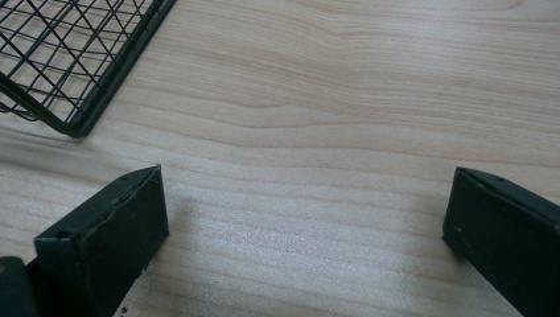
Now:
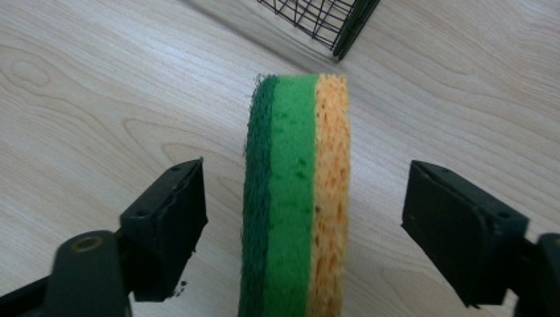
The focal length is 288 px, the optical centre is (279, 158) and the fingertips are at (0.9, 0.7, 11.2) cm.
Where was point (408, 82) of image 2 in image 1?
[194, 139]
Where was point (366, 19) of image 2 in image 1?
[120, 81]
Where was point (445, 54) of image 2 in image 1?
[243, 90]
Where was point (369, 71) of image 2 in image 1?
[130, 141]
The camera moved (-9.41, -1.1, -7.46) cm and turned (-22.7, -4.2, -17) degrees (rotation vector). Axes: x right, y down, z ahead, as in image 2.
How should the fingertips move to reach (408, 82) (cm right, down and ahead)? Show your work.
Same point in image 1: (194, 139)
Lens distortion: small
Corrected for the turn = (194, 139) rotated by (22.7, 4.2, 17) degrees = (235, -7)
Disparity in x = 235 - 408 = -173 px
Pixels from centre = 235 - 279 = -44 px
Depth = (focal length * move right - pixels from centre * move ahead) / disparity = (288 * (-9.41) - (-44) * (-7.46)) / (-173) = (-2710.08 - 328.24) / (-173) = -3038.32 / (-173) = 17.6 cm
Right of the camera = (x - centre x) * depth / focal length = (408 - 279) * 17.6 / 288 = 7.9 cm
Down from the camera = (y - centre y) * depth / focal length = (82 - 158) * 17.6 / 288 = -4.6 cm
From the fingertips = (right, down, depth) - fingertips = (7.9, -4.6, 17.6) - (0.9, 0.7, 11.2) = (7.0, -5.3, 6.4) cm
Would the fingertips close on that exact spot? no
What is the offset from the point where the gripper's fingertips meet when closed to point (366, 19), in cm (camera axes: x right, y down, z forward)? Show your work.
Same point in image 1: (120, 81)
Lens distortion: small
Corrected for the turn = (120, 81) rotated by (22.7, 4.2, 17) degrees = (165, -111)
Disparity in x = 165 - 366 = -201 px
Pixels from centre = 165 - 279 = -114 px
Depth = (focal length * move right - pixels from centre * move ahead) / disparity = (288 * (-9.41) - (-114) * (-7.46)) / (-201) = (-2710.08 - 850.44) / (-201) = -3560.52 / (-201) = 17.7 cm
Right of the camera = (x - centre x) * depth / focal length = (366 - 279) * 17.7 / 288 = 5.3 cm
Down from the camera = (y - centre y) * depth / focal length = (19 - 158) * 17.7 / 288 = -8.5 cm
From the fingertips = (right, down, depth) - fingertips = (5.3, -8.5, 17.7) - (0.9, 0.7, 11.2) = (4.4, -9.2, 6.5) cm
Would the fingertips close on that exact spot? no
